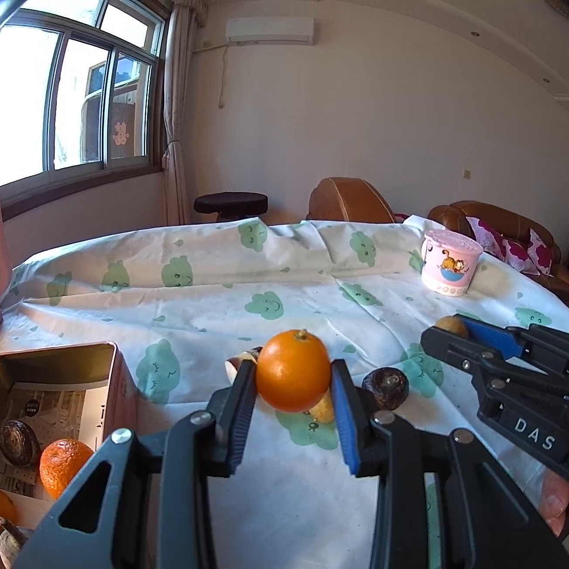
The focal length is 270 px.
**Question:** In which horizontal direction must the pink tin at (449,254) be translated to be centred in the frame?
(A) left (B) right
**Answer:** A

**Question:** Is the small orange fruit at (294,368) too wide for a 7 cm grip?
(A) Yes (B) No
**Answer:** B

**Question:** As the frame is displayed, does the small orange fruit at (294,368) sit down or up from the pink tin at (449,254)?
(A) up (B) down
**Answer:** B

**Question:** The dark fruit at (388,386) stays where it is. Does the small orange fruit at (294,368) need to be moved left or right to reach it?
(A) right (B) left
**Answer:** A

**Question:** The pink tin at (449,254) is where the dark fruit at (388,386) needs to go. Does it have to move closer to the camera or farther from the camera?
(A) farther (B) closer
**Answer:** A

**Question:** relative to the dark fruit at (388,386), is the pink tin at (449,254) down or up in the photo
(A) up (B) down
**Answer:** A

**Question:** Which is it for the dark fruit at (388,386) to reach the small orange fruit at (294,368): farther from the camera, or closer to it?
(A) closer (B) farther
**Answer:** A

